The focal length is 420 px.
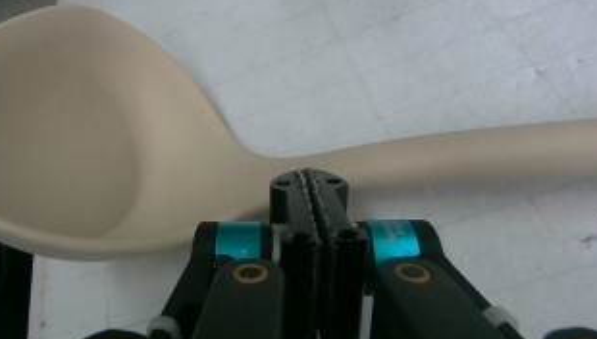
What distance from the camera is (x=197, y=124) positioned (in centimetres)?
14.3

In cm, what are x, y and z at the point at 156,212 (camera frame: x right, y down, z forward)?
(-4.5, 1.4, 12.9)

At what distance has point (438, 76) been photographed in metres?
0.138

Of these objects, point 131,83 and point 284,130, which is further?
point 131,83

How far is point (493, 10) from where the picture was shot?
0.147 m

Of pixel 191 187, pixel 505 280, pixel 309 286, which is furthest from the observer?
pixel 191 187

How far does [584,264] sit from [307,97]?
90 millimetres

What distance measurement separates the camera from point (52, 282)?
127mm

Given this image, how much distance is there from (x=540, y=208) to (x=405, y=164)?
0.039 m

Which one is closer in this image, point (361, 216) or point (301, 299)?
point (301, 299)

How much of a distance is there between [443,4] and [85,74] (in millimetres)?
135

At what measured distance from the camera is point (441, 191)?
0.353ft

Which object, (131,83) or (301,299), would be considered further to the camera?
(131,83)

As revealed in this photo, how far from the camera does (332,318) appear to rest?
0.256ft

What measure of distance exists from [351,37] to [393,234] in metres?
0.094

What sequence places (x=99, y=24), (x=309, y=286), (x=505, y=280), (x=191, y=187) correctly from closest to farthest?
1. (x=309, y=286)
2. (x=505, y=280)
3. (x=191, y=187)
4. (x=99, y=24)

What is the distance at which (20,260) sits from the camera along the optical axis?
223 mm

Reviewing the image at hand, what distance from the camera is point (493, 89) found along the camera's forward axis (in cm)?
13.1

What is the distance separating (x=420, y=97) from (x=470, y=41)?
27 millimetres

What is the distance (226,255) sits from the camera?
8.2cm

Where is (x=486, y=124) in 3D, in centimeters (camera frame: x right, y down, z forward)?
(5.3, -1.3, 12.5)

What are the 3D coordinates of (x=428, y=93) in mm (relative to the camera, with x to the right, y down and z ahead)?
(40, -23, 135)

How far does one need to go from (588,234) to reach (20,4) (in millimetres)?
1901
